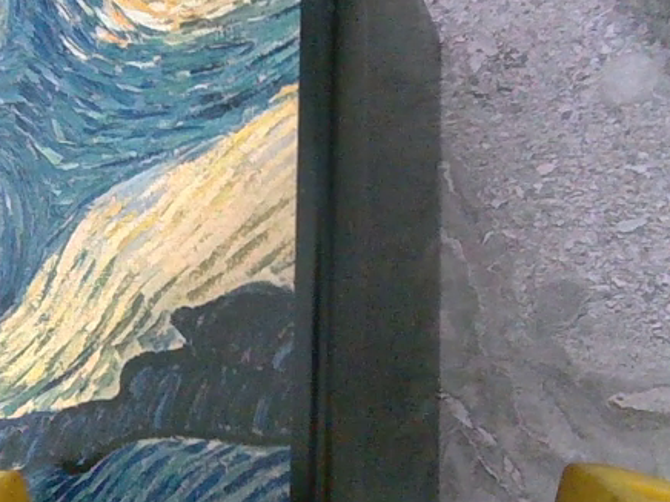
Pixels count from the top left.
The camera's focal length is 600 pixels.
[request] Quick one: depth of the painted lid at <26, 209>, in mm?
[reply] 99
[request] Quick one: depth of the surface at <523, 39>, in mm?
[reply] 155
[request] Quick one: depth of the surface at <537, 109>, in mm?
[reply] 151
